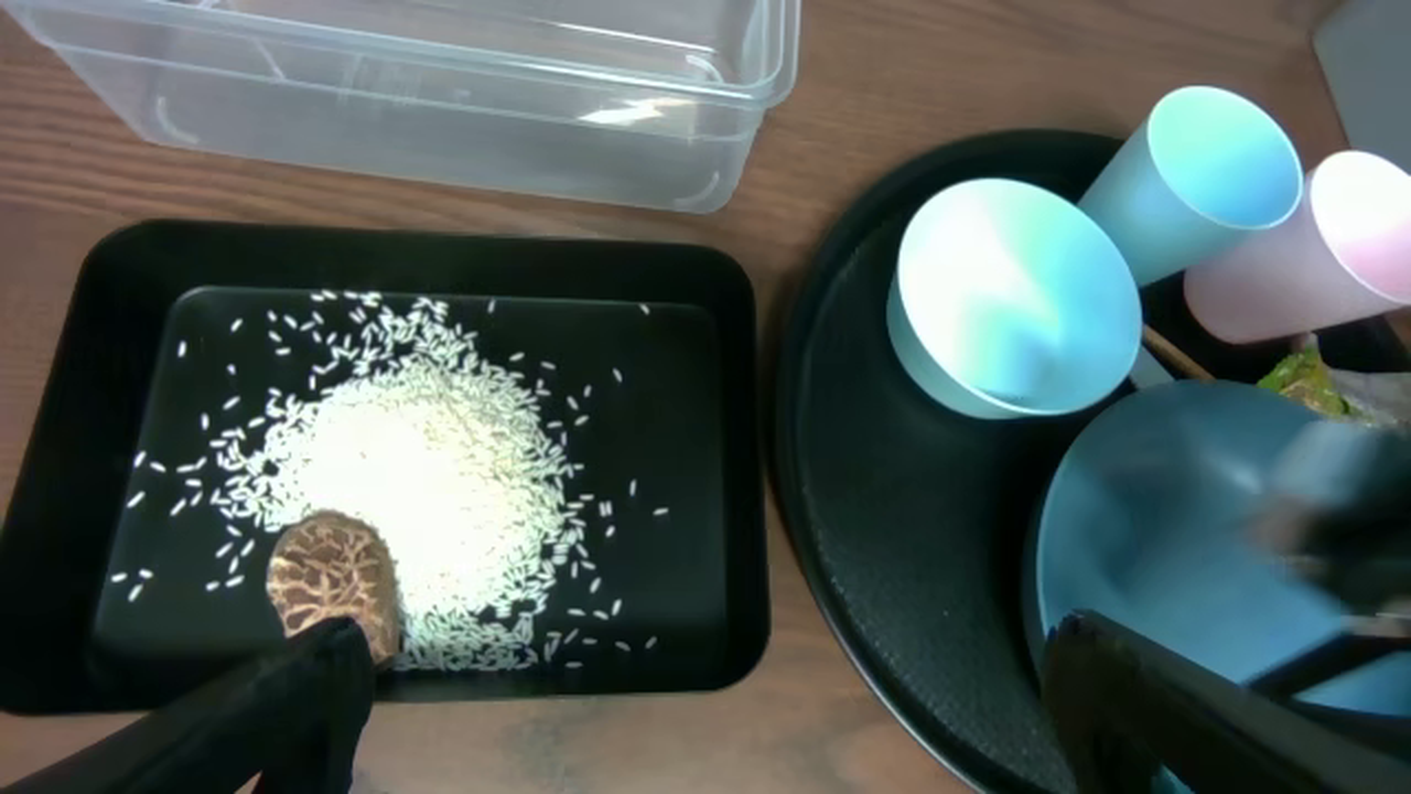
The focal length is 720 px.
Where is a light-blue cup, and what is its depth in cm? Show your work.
Pixel: (1202, 164)
Edge pixels: (1147, 120), (1235, 242)
Size in pixels = √((1235 − 1147)² + (242 − 120)²) = 150 px
Real size ≈ 7.2 cm
Distance = focal length × real size / size in pixels = 720 × 7.2 / 150 = 34.6 cm
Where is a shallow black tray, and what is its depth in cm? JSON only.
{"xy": [179, 276], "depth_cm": 31.2}
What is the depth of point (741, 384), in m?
0.331
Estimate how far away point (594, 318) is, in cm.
34.4
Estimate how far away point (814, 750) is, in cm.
29.7
